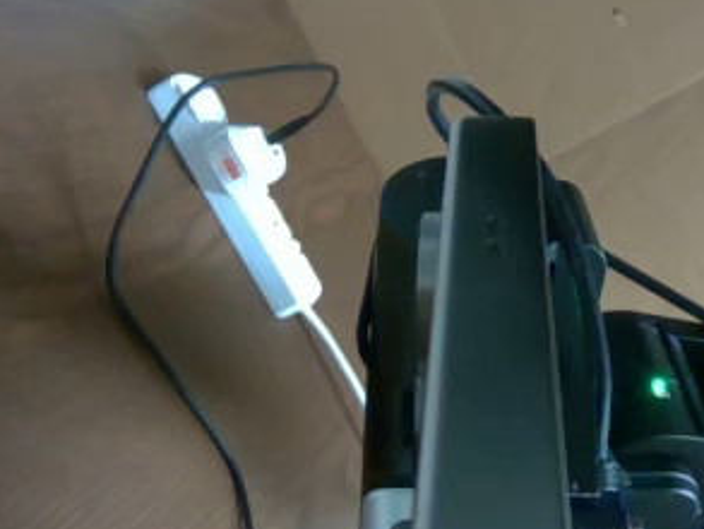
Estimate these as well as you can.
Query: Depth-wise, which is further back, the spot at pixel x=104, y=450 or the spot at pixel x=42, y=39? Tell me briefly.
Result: the spot at pixel x=42, y=39
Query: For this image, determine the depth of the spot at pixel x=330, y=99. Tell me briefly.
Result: 102.3 cm.
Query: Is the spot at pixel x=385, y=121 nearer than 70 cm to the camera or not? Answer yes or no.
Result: no
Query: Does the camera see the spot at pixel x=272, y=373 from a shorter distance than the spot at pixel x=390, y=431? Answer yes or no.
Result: no
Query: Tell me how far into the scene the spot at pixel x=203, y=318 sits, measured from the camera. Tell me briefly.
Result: Around 57.1 cm.
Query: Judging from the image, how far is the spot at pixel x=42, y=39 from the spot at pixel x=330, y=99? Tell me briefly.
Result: 48.9 cm or so.
